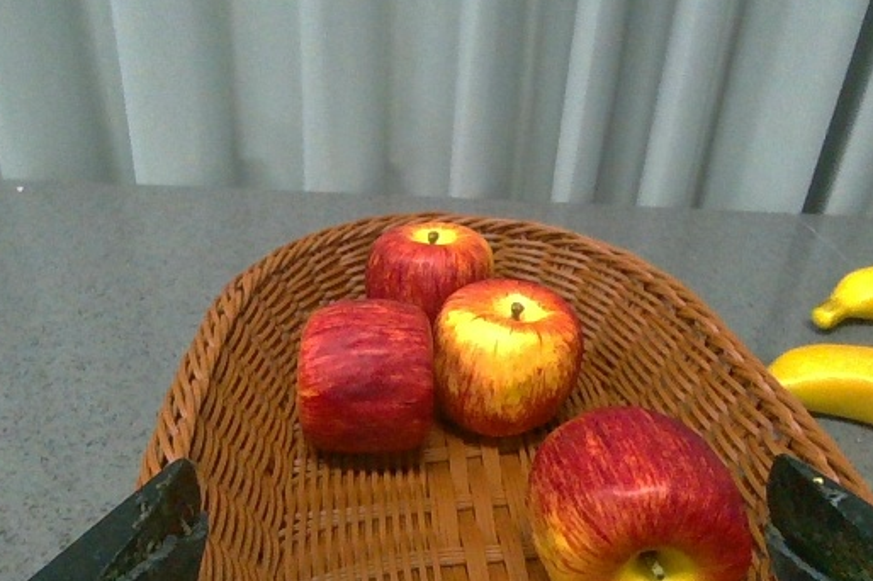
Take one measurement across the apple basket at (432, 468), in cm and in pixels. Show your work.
Actual size: about 23.7 cm
Edges: (141, 468), (851, 468)
Size in the image = 851 - 141 = 710 px
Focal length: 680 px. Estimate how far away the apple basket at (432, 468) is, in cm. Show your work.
Distance from the camera = focal length * actual size / size in the image = 680 * 23.7 / 710 = 22.7 cm
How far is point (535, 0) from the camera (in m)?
0.60
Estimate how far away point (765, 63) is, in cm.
60.4
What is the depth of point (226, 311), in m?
0.32
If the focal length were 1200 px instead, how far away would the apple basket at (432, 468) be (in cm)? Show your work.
Distance from the camera = focal length * actual size / size in the image = 1200 * 23.7 / 710 = 40.1 cm
